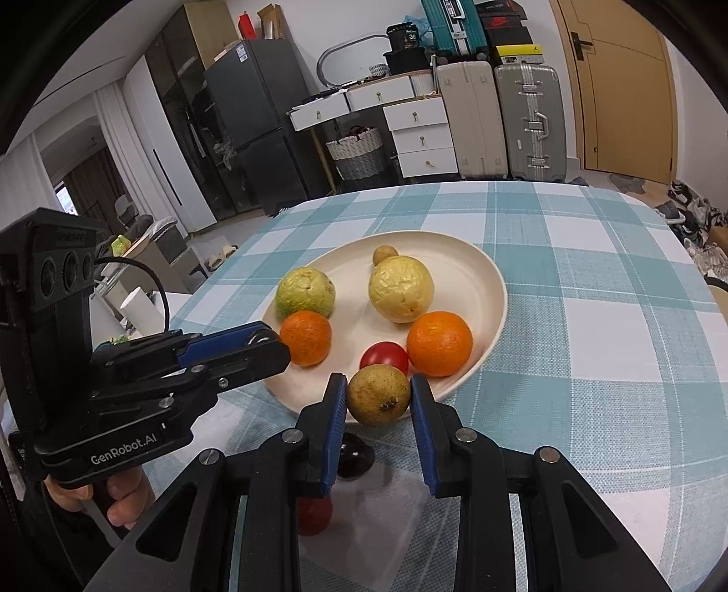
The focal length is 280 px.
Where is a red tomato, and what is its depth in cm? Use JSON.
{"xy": [385, 352], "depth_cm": 15.8}
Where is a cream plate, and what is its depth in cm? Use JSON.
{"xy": [468, 282], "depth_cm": 21.5}
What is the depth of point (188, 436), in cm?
8.5
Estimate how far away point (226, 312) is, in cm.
31.0
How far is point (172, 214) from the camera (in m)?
2.475
